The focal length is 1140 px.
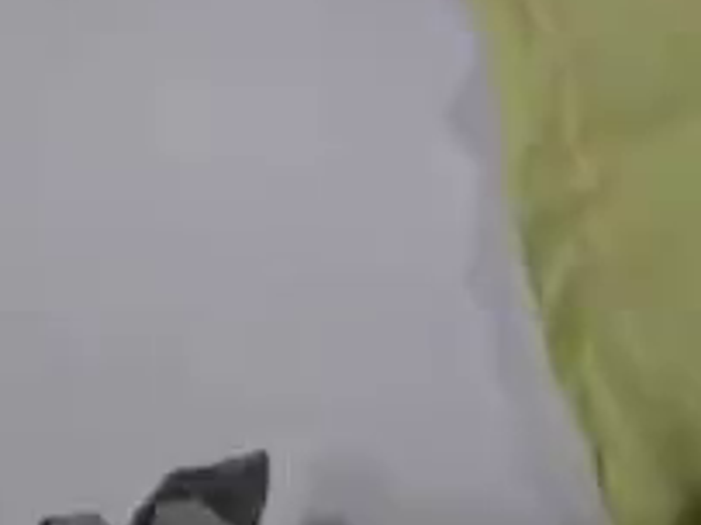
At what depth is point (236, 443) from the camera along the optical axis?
0.874 ft

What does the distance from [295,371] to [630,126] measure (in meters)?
0.132

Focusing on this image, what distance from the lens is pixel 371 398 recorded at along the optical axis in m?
0.271

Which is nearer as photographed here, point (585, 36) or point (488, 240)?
point (488, 240)

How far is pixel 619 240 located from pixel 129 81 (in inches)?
7.74

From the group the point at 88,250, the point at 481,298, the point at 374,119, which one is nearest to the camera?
the point at 481,298

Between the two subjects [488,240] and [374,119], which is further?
[374,119]

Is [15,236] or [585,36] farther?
[585,36]

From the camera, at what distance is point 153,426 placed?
0.276 m

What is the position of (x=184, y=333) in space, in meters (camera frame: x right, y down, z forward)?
(-0.042, 0.018, 0.299)

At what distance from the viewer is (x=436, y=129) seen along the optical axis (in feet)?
1.166

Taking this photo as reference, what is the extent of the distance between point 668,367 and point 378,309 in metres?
0.076

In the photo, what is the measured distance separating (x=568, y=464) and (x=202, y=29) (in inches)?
9.94

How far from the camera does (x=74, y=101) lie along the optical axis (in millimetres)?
405

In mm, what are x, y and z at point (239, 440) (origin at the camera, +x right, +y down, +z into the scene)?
(-25, 40, 267)

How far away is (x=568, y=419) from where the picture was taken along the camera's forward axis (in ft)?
0.843

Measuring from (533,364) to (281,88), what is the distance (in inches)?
6.33

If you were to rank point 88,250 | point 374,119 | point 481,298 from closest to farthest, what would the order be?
point 481,298, point 88,250, point 374,119

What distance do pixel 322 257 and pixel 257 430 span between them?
0.062 metres

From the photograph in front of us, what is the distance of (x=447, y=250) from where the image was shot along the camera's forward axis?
1.014ft

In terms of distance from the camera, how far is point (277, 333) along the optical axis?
0.294 meters

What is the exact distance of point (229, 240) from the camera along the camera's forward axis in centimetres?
32.8

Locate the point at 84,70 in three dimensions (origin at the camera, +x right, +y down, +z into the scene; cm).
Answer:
(-9.6, -7.0, 42.1)
